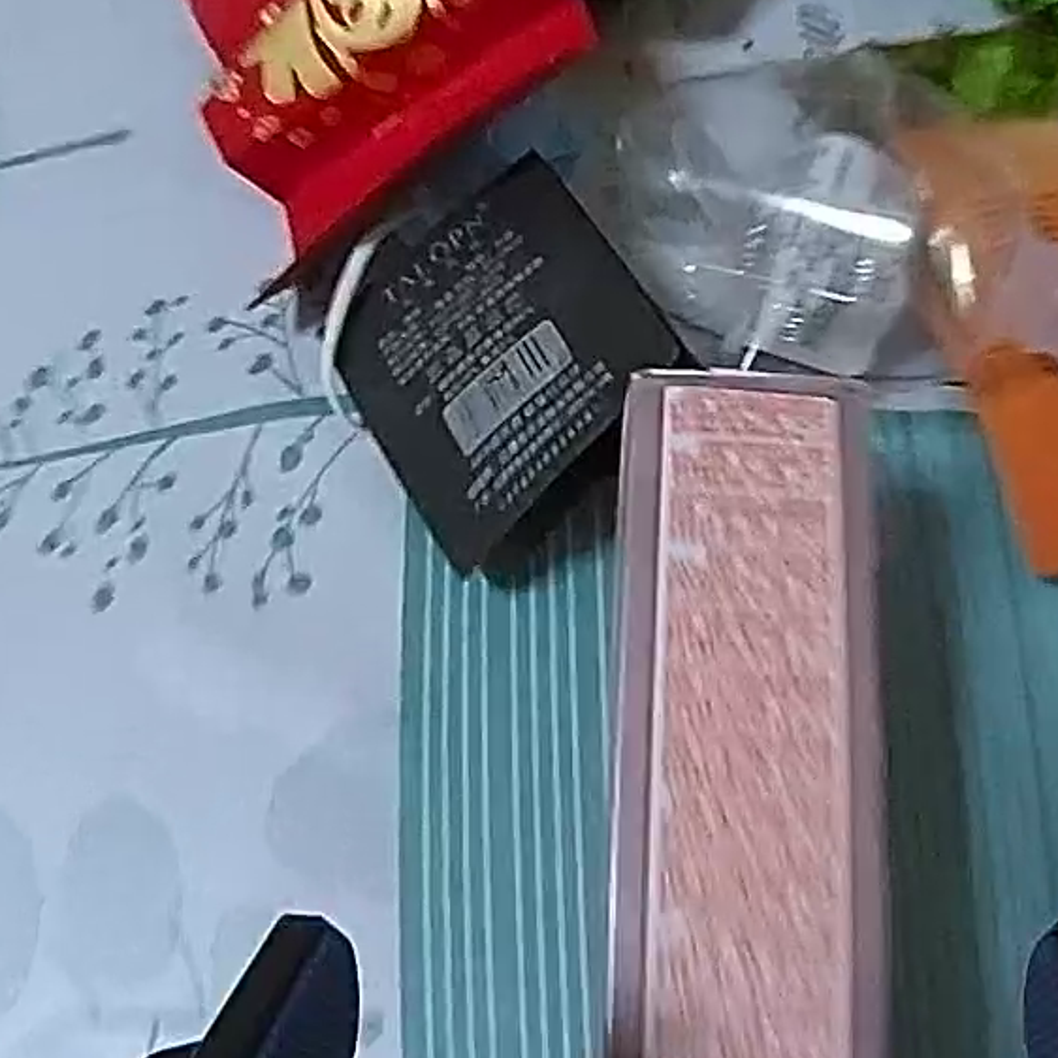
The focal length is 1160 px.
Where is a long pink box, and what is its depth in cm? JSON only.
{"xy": [753, 814], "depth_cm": 15.6}
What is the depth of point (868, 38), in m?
0.281
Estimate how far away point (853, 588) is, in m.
0.170
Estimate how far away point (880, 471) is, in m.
0.234
